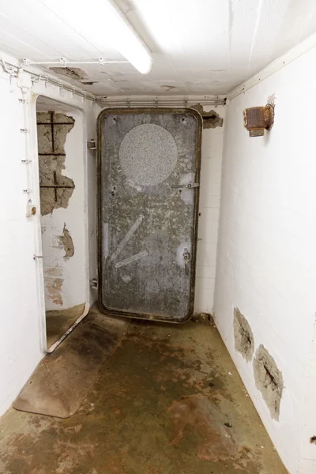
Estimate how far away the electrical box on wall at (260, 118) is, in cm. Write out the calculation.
Opposite edges: (258, 106), (258, 136)
Actual size ≈ 19.2 cm
Size in the image = 136 - 106 = 30 px
Focal length ≈ 320 px
Depth = focal length × actual size / size in the image = 320 × 19.2 / 30 = 204.8 cm
